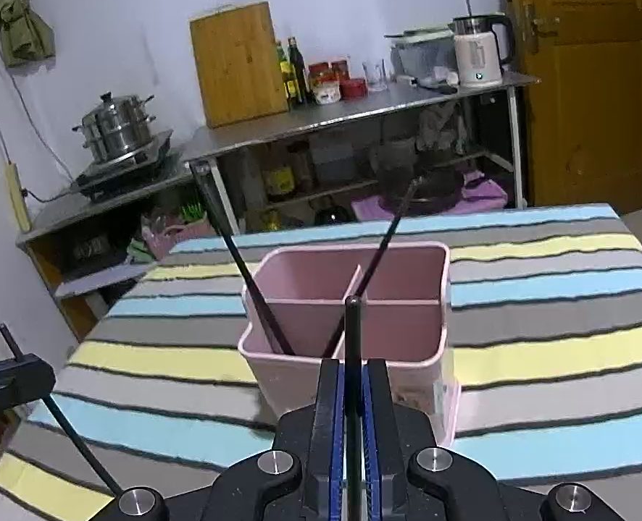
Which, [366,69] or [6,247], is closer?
[6,247]

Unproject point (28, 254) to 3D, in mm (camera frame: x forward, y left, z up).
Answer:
(1309, 1016, 22)

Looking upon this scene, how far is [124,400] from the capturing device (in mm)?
447

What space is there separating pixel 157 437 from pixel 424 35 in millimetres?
1479

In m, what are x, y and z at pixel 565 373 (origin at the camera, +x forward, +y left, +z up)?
(0.336, -0.210, -0.099)

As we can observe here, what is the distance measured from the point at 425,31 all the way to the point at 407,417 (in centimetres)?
162.5

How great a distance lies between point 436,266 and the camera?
321mm

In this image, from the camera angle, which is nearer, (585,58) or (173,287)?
(173,287)

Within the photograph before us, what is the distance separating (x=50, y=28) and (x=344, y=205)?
1440 mm

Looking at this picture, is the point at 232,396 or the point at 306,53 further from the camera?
the point at 306,53

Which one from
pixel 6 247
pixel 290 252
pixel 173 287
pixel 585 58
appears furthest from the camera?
pixel 585 58

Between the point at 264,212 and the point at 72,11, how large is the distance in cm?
116.3

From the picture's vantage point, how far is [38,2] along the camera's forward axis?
4.282ft

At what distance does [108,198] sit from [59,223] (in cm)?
19.9

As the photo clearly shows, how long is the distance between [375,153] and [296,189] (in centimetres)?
33.9

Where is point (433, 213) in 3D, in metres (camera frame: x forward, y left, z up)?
(1.461, -0.377, 0.157)

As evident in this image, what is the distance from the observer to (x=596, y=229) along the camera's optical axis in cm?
51.9

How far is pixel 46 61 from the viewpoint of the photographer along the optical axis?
1.42 m

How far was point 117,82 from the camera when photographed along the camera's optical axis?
1531 millimetres

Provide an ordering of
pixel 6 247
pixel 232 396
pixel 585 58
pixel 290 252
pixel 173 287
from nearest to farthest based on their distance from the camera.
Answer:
pixel 290 252
pixel 232 396
pixel 173 287
pixel 6 247
pixel 585 58

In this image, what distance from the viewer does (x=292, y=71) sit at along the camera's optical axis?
61.53 inches

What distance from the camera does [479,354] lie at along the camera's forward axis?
39.0cm

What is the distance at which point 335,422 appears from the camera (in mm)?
89
